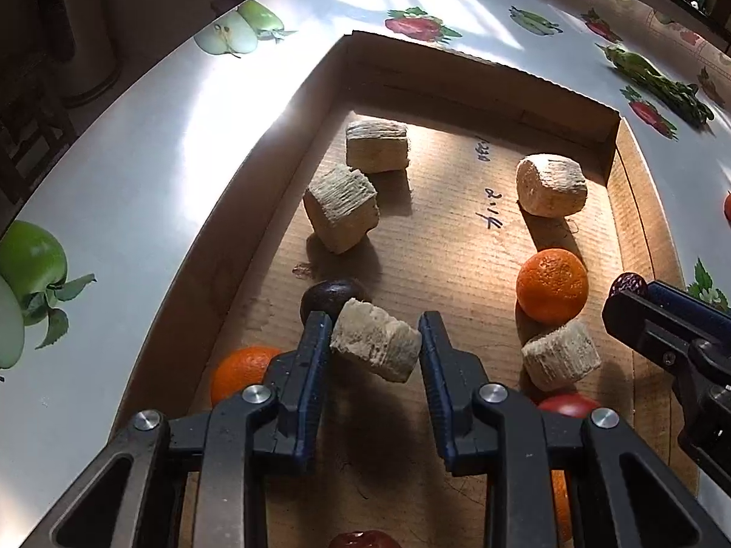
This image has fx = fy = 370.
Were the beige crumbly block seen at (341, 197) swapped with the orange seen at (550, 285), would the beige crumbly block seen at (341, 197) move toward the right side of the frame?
yes

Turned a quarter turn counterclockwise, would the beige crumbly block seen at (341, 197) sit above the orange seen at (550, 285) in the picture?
no

